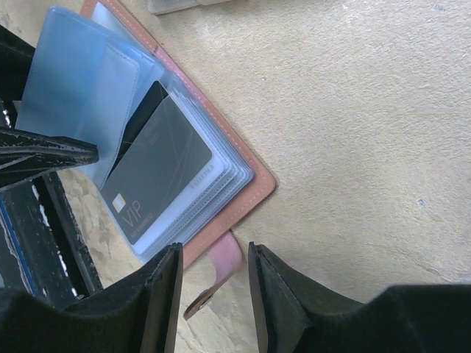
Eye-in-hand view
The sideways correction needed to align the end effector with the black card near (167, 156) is 1.0 in to the left.
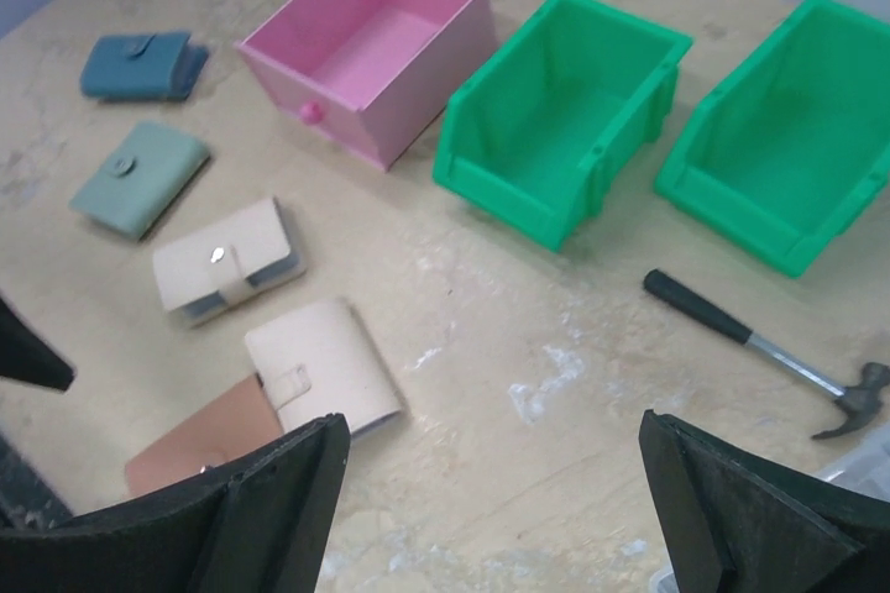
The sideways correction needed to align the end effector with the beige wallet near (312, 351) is 5.0 in to the left.
